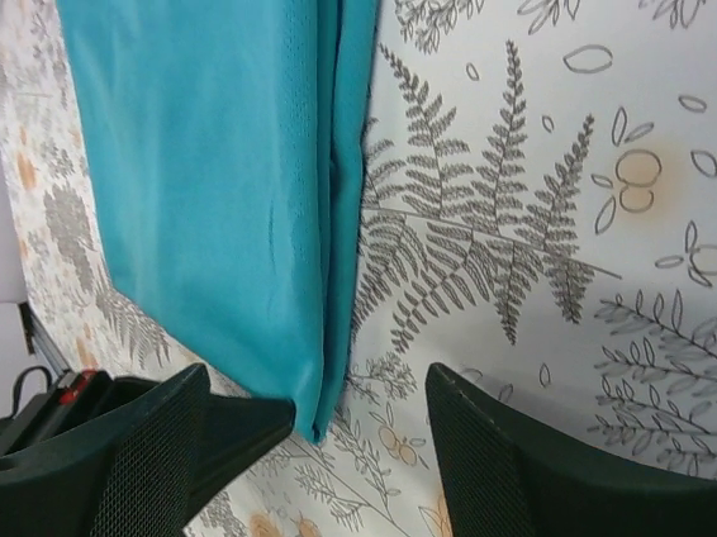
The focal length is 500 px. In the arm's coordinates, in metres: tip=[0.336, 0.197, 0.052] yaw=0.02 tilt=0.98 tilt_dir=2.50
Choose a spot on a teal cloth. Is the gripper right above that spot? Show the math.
Teal cloth: at (223, 107)
Spot straight below the gripper: (404, 340)
Offset right in the picture ~ -0.073 m
Offset up in the picture ~ 0.077 m
Picture right, in the arm's axes = (cos(yaw), sin(yaw)) = (cos(0.02), sin(0.02)) = (1.000, 0.020)
Picture up, in the arm's axes = (-sin(yaw), cos(yaw)) = (-0.020, 1.000)
Move = offset right * picture right + offset up * picture up = -0.073 * (1.000, 0.020) + 0.077 * (-0.020, 1.000) = (-0.075, 0.076) m
New position = tip + move = (0.336, 0.197) + (-0.075, 0.076) = (0.261, 0.273) m
Distance to move = sqrt((-0.075)**2 + 0.076**2) = 0.107 m
Lined up (within 0.02 m)? 0.107 >= 0.02, so no
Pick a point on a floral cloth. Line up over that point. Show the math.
Floral cloth: at (544, 247)
Spot straight below the gripper: (404, 340)
Offset right in the picture ~ 0.045 m
Offset up in the picture ~ 0.040 m
Picture right, in the arm's axes = (cos(yaw), sin(yaw)) = (cos(0.02), sin(0.02)) = (1.000, 0.020)
Picture up, in the arm's axes = (-sin(yaw), cos(yaw)) = (-0.020, 1.000)
Move = offset right * picture right + offset up * picture up = 0.045 * (1.000, 0.020) + 0.040 * (-0.020, 1.000) = (0.044, 0.041) m
New position = tip + move = (0.336, 0.197) + (0.044, 0.041) = (0.380, 0.238) m
Distance to move = sqrt(0.044**2 + 0.041**2) = 0.060 m
Lined up to begin with (within 0.02 m)? 0.060 >= 0.02, so no
